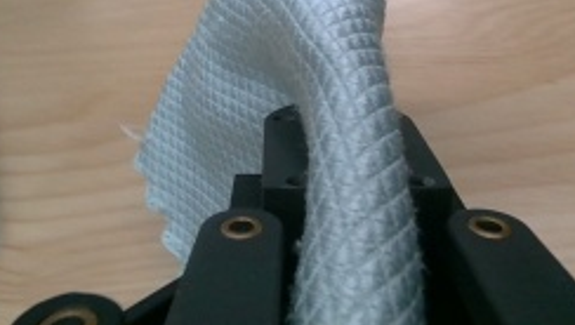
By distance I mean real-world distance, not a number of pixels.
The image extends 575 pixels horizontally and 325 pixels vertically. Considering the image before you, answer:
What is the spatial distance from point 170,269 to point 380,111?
0.353ft

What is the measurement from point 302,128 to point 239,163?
3.8 centimetres

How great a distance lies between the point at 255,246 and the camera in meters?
0.07

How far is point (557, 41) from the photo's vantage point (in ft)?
0.61

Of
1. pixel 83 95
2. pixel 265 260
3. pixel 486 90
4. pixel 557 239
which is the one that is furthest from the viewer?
pixel 83 95

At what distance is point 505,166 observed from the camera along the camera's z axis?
0.536 ft

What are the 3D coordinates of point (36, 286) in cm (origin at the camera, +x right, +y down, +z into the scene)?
(-8.1, 3.9, 16.8)

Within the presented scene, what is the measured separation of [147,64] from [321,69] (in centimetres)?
14.6

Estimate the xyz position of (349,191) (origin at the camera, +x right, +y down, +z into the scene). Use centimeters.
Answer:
(0.9, 0.4, 7.1)

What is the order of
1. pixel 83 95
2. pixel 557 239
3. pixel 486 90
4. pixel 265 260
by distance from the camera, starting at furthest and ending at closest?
pixel 83 95 → pixel 486 90 → pixel 557 239 → pixel 265 260

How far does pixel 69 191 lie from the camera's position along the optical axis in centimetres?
18.5

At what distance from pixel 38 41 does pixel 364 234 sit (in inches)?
8.47

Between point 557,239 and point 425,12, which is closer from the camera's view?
point 557,239

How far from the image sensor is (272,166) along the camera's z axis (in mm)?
86

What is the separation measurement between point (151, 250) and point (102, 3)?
0.13 meters

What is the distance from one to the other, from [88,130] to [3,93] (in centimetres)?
5.2

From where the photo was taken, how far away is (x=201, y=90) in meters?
0.14

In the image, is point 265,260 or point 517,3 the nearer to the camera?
point 265,260

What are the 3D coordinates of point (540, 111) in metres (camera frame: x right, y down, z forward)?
(0.086, -0.017, 0.171)

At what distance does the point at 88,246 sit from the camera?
0.17 meters

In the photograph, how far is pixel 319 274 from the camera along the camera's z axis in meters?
0.07

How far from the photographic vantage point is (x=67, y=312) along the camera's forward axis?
0.06 meters

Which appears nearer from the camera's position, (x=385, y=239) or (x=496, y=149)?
(x=385, y=239)
